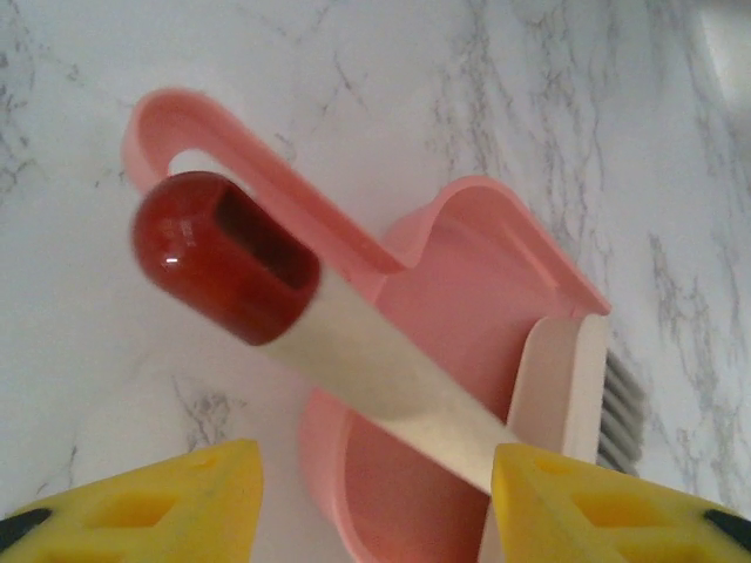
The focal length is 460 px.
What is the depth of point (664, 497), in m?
0.068
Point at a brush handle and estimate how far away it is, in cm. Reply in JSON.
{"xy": [340, 345], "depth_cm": 9.4}
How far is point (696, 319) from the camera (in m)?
0.296
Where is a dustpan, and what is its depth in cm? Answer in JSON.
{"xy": [465, 272], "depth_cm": 19.4}
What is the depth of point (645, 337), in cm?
26.3
